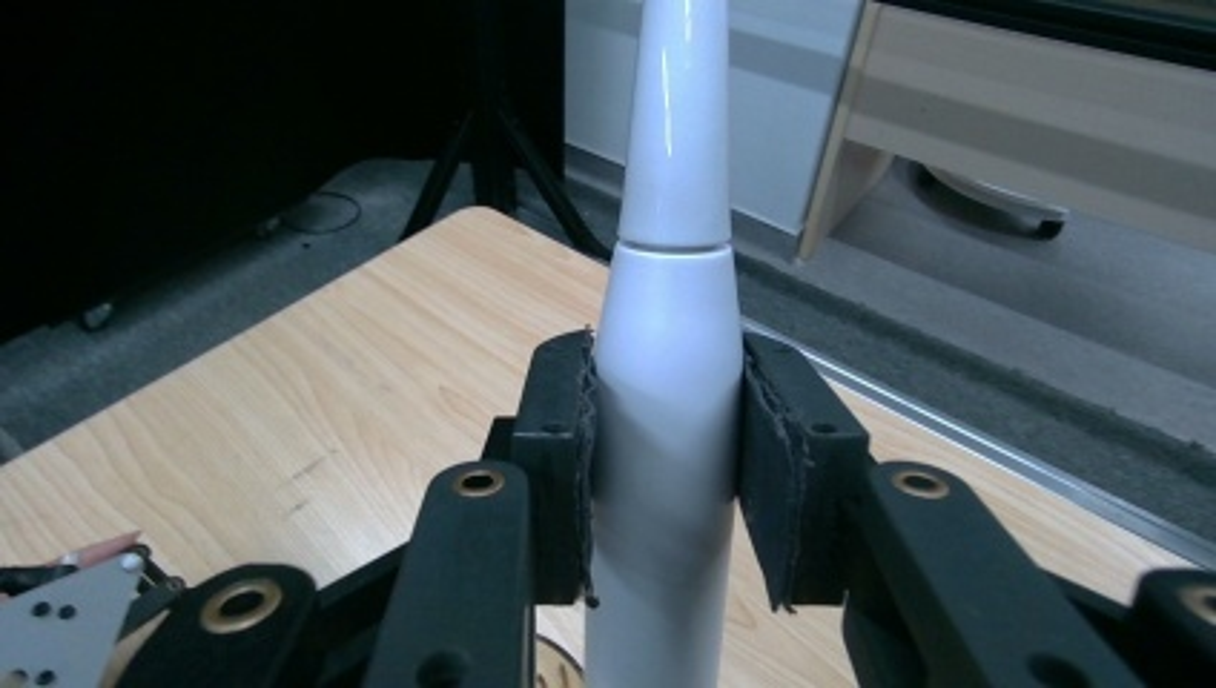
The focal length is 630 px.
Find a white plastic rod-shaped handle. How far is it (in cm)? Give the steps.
Pixel: (669, 339)
Opposite edges: (598, 342), (741, 346)
Size in pixels = sqrt((741 - 598)^2 + (346 - 342)^2) = 143 px
Actual size ≈ 2.1 cm
Distance from the camera = focal length * actual size / size in pixels = 630 * 2.1 / 143 = 9.3 cm
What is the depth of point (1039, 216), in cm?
153.6
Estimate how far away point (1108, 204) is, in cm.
106.1
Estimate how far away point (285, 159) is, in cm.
146.6
